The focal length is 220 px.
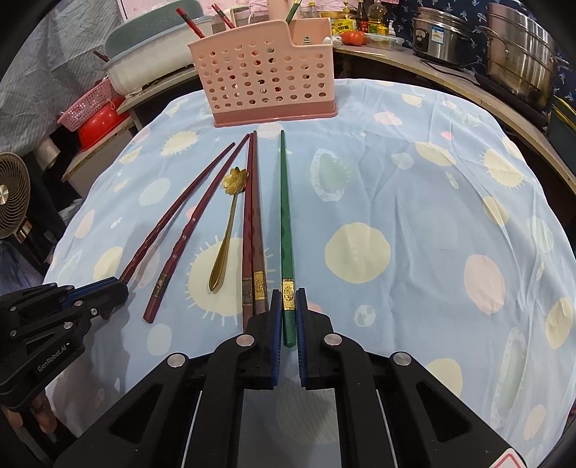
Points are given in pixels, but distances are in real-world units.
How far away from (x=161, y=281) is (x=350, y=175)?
18.4cm

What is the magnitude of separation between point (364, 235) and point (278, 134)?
6.79 inches

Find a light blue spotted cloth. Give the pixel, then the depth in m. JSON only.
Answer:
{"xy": [413, 215], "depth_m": 0.158}

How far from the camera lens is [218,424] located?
0.128 ft

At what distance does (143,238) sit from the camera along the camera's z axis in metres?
0.187

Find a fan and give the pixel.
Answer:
(13, 205)

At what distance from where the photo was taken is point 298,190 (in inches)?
7.49

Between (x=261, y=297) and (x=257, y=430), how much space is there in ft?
0.276

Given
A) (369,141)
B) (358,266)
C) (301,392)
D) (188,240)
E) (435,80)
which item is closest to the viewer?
(301,392)

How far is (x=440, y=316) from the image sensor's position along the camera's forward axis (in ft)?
0.369

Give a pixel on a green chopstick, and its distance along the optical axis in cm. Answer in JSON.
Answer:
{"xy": [286, 215], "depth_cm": 16.3}

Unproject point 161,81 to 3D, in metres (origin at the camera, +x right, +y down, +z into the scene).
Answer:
(-0.418, -0.521, 0.492)

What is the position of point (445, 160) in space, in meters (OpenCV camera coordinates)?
(0.167, -0.088, 0.185)

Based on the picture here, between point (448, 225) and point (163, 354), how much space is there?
0.235 m

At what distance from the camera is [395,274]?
0.445ft

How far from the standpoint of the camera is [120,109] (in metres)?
0.424

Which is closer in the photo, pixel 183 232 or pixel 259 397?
pixel 259 397

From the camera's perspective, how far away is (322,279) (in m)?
0.143

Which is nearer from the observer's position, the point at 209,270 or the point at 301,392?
the point at 301,392

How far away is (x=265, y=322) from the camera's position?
0.089m
